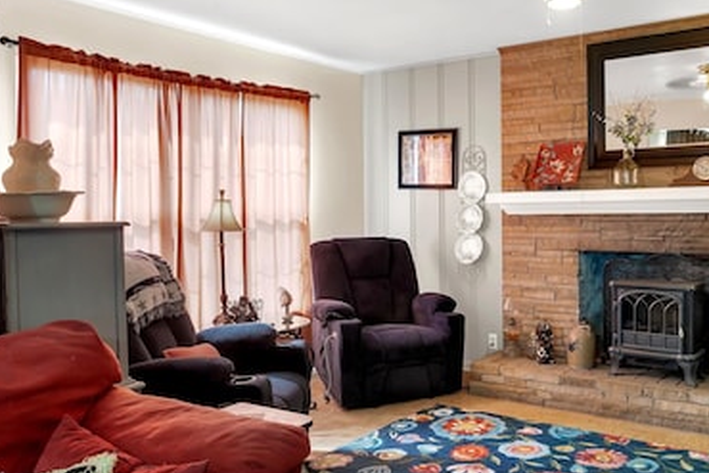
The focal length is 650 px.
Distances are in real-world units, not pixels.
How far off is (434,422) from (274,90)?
2639mm

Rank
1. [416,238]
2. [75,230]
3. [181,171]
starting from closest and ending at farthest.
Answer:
1. [75,230]
2. [181,171]
3. [416,238]

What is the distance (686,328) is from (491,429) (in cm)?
138

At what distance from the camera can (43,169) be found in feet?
8.05

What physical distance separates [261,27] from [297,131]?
3.03 feet

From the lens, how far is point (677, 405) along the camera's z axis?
369 centimetres

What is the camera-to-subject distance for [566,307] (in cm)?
453

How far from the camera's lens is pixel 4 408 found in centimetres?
181

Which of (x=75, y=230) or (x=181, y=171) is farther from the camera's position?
(x=181, y=171)

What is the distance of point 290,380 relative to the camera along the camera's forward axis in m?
3.45

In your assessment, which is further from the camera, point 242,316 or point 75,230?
point 242,316

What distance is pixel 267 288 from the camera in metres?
4.92

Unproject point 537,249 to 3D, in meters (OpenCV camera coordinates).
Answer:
(1.36, 0.10, 4.69)

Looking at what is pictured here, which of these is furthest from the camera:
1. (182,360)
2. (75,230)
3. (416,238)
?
(416,238)

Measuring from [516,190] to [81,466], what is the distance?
371 centimetres

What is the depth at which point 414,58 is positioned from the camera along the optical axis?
521 cm

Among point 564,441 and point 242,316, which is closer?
point 564,441

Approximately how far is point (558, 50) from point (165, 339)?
3224 mm

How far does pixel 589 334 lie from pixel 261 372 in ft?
7.24

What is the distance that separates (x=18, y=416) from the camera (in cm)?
182

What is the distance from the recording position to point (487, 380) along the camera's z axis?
4465 mm

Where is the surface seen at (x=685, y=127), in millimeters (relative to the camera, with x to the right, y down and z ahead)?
(2148, -710, 4006)

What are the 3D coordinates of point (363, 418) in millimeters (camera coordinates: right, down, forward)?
(66, 1134, 4079)
